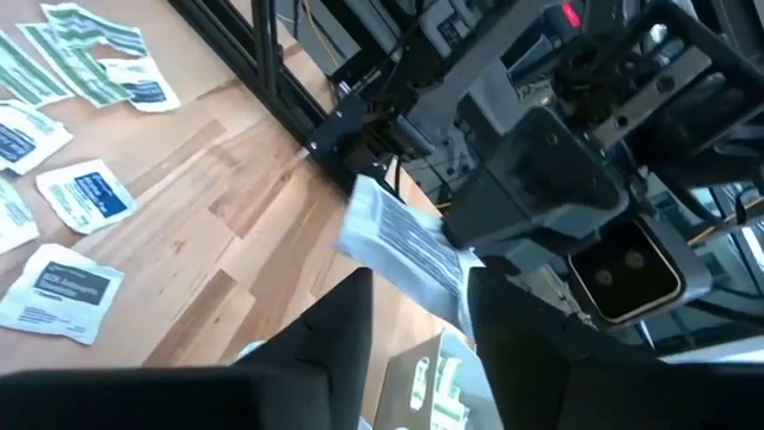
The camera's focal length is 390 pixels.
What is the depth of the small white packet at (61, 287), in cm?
23.8
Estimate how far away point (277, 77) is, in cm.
47.2
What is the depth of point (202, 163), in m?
0.38
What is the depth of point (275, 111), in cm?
49.0
